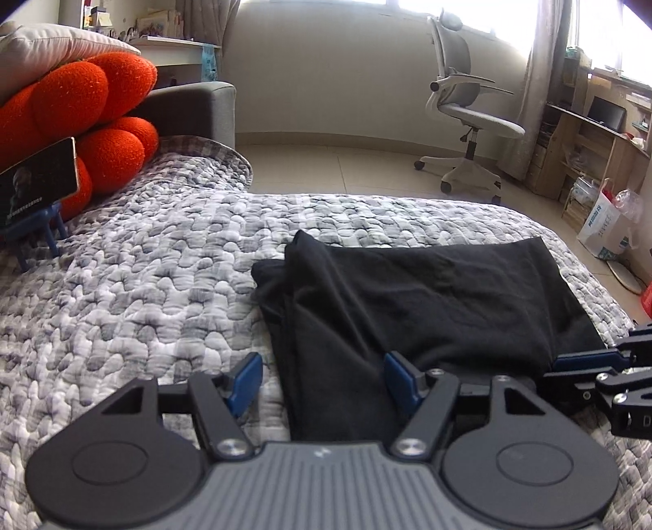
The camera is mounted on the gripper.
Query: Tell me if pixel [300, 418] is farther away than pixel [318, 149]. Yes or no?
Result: No
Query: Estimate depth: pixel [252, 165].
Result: Around 1614 millimeters
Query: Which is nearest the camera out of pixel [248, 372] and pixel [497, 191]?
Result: Pixel [248, 372]
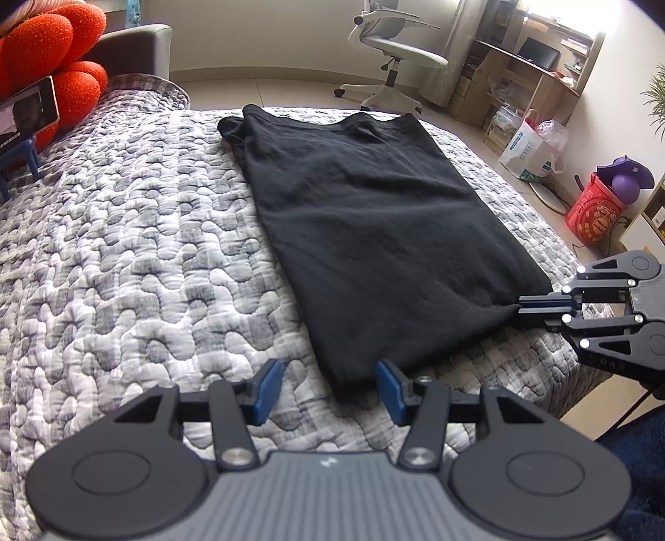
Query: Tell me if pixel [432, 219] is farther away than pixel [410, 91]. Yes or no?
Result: No
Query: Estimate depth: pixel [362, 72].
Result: Around 1888 millimeters
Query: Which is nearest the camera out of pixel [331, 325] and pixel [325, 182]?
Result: Pixel [331, 325]
